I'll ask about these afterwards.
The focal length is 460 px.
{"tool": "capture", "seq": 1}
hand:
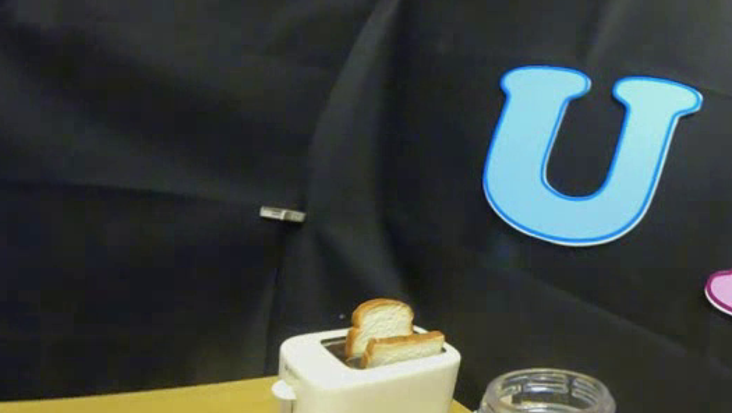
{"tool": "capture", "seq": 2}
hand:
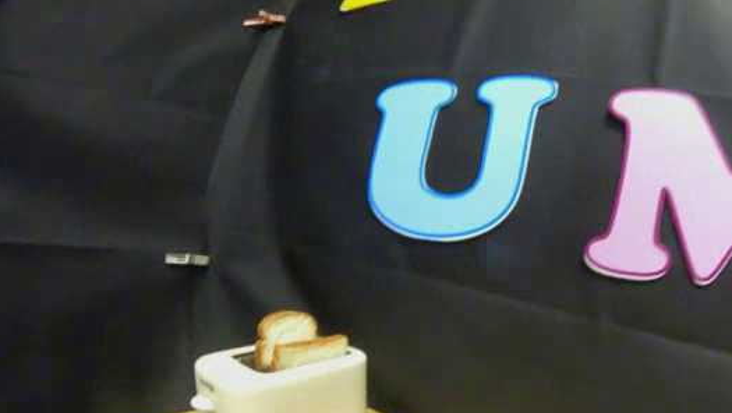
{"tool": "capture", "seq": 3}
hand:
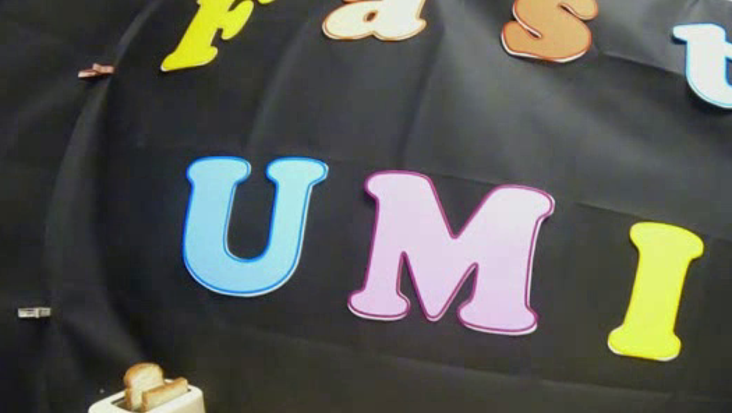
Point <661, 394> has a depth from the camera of 64.5 centimeters.
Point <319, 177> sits 90.0 centimeters from the camera.
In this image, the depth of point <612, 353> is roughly 69.0 centimeters.
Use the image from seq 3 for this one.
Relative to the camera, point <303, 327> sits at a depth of 84.6 centimeters.
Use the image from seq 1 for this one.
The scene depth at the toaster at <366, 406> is 44.9 centimeters.
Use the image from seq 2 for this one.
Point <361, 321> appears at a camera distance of 78.0 centimeters.
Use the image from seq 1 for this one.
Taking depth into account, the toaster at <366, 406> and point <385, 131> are 70.2 centimeters apart.
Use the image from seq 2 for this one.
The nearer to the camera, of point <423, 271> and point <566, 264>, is point <566, 264>.
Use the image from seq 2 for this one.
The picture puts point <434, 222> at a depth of 70.5 centimeters.
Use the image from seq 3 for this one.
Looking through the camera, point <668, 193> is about 72.8 centimeters away.
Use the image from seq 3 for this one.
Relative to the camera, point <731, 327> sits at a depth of 63.5 centimeters.
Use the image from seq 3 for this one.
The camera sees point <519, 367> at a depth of 72.8 centimeters.
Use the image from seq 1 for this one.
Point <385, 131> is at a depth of 100.6 centimeters.
